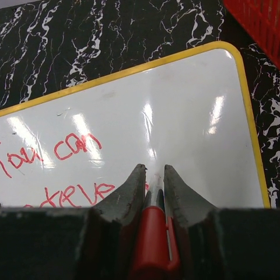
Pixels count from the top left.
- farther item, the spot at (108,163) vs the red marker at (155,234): spot at (108,163)
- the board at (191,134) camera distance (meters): 0.20
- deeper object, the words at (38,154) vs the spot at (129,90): words at (38,154)
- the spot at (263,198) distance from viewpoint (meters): 0.21
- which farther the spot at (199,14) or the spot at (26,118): spot at (199,14)
